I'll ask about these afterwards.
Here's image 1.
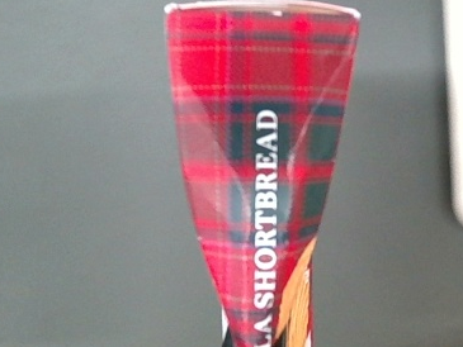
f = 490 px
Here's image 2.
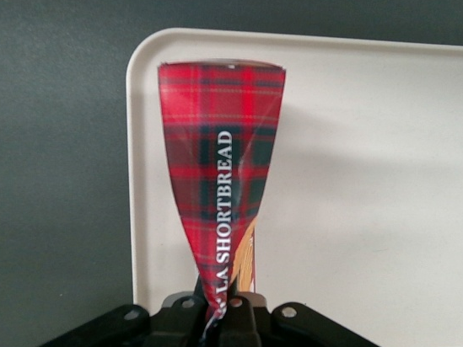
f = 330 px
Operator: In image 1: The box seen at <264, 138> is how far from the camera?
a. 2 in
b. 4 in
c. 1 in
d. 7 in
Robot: b. 4 in
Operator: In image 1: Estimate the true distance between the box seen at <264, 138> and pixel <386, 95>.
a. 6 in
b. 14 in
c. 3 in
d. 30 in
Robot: b. 14 in
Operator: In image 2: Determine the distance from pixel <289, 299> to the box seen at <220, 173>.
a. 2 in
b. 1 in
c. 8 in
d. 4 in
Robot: c. 8 in
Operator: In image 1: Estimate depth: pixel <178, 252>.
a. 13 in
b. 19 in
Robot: b. 19 in
